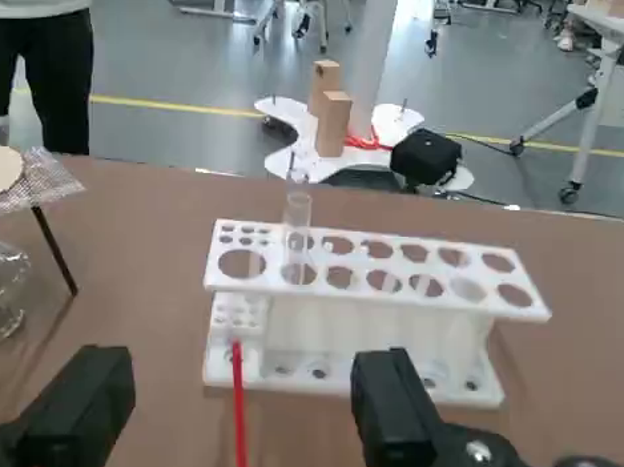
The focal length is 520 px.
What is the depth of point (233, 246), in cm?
35.2
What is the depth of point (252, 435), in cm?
33.8
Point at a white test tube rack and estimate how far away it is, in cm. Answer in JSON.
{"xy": [374, 292], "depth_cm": 32.6}
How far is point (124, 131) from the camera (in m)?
2.368
